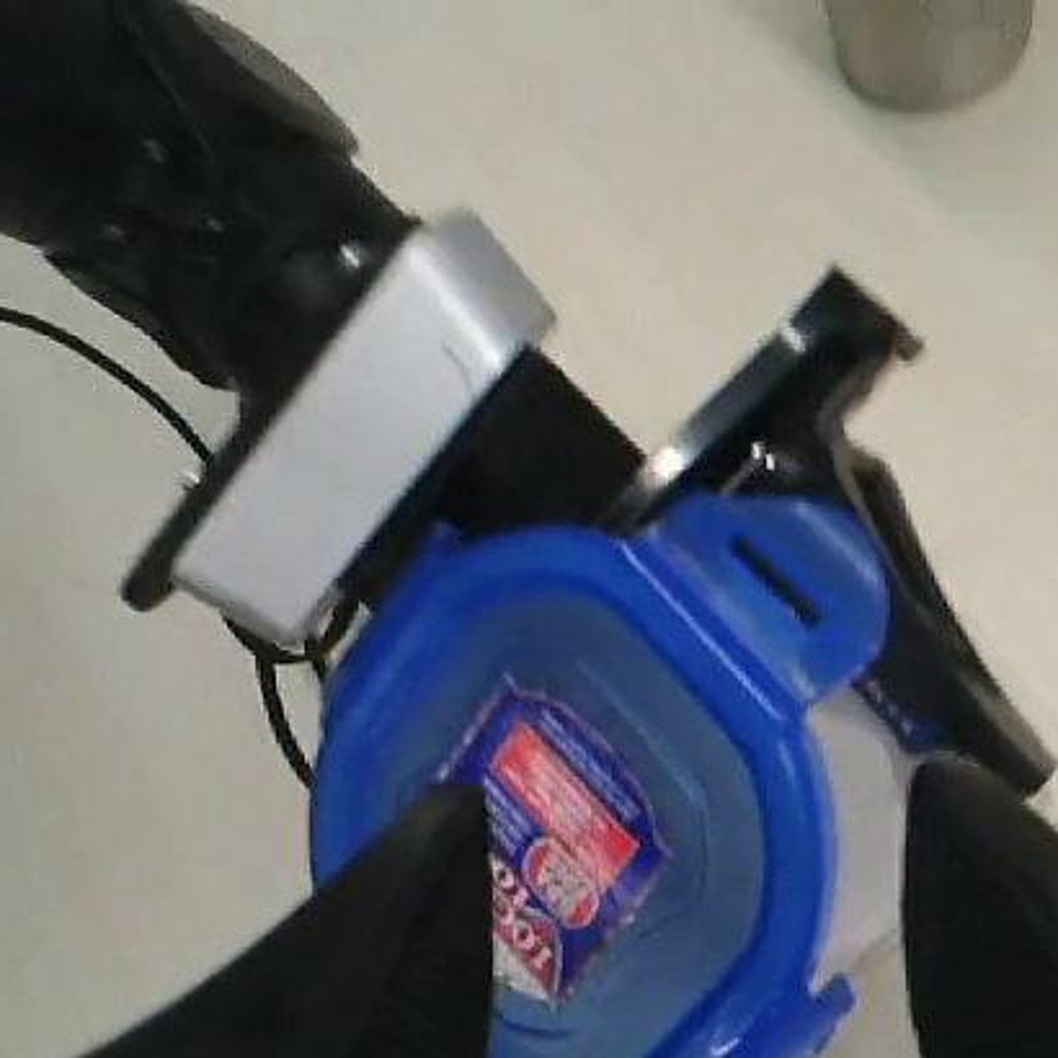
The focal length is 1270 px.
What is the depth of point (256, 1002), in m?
0.08
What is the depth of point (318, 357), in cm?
21.5
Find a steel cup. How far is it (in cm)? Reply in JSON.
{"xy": [932, 39], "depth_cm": 39.9}
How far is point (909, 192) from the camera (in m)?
0.43
